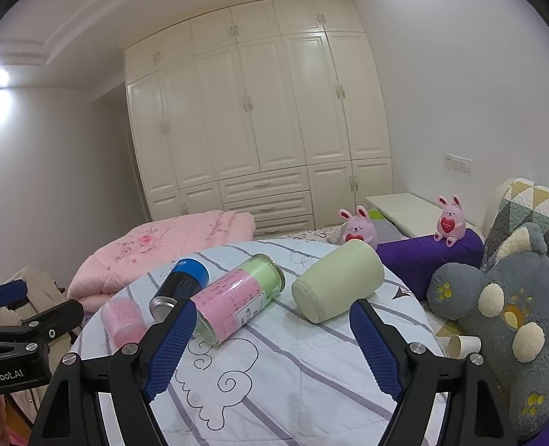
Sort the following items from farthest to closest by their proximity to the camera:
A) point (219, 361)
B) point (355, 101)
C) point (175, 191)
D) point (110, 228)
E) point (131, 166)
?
point (131, 166) → point (110, 228) → point (175, 191) → point (355, 101) → point (219, 361)

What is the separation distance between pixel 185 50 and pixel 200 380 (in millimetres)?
2421

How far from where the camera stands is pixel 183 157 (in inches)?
77.33

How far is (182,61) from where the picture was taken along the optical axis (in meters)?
1.67

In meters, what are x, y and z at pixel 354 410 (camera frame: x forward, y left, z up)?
(0.140, -0.068, -0.156)

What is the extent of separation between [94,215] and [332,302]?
122.20 inches

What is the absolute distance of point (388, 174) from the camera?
1912 mm

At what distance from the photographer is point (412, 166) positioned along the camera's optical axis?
1.50m

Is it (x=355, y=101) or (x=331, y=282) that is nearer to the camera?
(x=331, y=282)

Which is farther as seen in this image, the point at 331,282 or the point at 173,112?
the point at 173,112

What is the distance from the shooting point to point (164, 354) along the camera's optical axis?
0.229 ft

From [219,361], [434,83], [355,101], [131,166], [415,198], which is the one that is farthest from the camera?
[131,166]

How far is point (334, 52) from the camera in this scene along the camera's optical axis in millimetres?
1604

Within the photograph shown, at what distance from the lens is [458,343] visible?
39.3cm

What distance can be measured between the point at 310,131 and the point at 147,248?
1523 millimetres

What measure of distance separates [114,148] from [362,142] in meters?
3.27

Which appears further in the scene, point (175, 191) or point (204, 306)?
point (175, 191)

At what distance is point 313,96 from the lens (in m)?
1.76

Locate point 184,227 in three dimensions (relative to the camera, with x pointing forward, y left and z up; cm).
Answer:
(136.7, 55.1, -2.3)

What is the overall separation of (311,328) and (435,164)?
1.43 m

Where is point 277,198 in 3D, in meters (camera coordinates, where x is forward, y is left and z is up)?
(2.048, -0.030, 0.211)

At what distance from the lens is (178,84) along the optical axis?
1743 mm

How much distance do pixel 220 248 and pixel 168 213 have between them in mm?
1849
